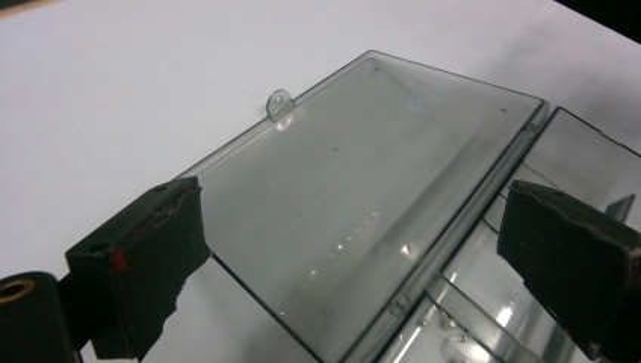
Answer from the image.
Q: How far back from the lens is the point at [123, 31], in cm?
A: It's roughly 23.2 cm from the lens.
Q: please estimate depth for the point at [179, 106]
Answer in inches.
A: It's about 8.0 in away.
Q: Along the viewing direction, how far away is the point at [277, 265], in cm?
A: Close to 15.9 cm.
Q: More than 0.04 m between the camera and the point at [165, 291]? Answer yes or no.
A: Yes.
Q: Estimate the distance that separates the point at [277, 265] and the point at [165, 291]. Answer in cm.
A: My estimate is 9.1 cm.
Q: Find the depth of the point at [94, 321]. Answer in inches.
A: 2.3 in or so.
